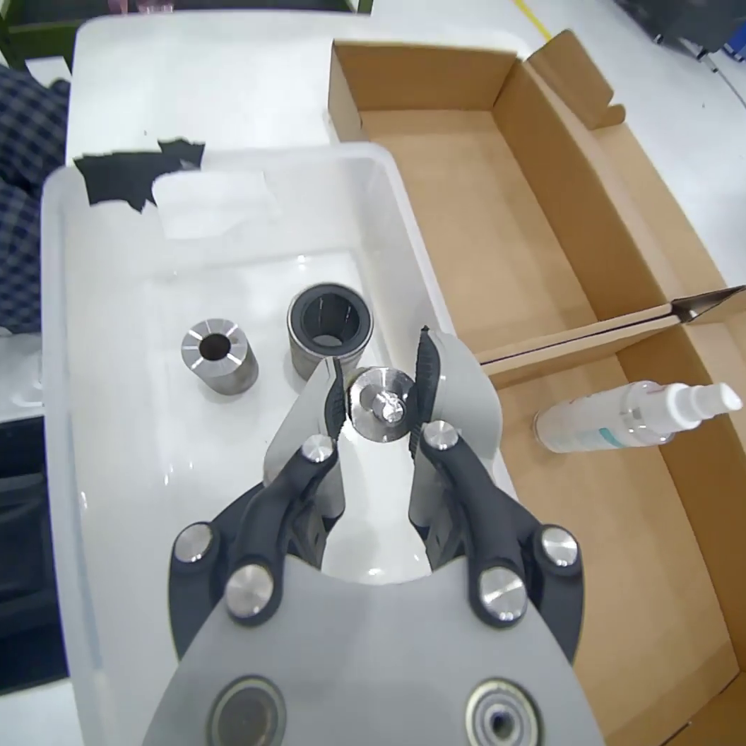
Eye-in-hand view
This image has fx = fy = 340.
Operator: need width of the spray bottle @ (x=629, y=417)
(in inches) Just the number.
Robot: 1.6
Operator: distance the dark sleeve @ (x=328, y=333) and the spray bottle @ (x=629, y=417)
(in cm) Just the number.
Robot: 20.2
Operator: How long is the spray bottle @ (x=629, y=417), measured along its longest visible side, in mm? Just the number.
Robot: 139
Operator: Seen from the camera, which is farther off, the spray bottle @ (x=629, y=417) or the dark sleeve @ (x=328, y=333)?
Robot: dark sleeve
